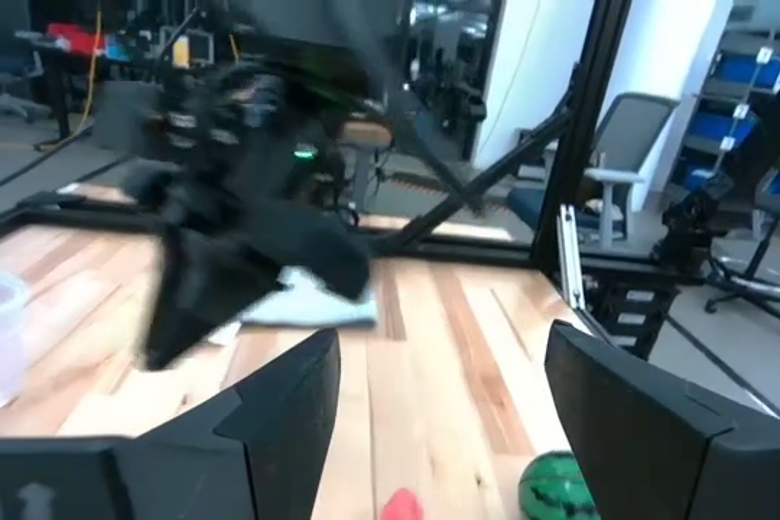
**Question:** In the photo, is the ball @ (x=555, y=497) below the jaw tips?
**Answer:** Yes.

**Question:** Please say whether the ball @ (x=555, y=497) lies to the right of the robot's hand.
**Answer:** yes

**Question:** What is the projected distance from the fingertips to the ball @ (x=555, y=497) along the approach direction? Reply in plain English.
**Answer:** The gripper's remaining advance to be level with the ball @ (x=555, y=497) is 11.5 centimetres.

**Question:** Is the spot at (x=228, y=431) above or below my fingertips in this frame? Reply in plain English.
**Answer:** In the frame, the spot at (x=228, y=431) is below the fingertips.

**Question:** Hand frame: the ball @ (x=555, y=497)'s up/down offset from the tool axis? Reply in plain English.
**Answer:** The vertical component of the ball @ (x=555, y=497)'s offset from the gripper axis, in the wrist image, is 16.8 centimetres down.

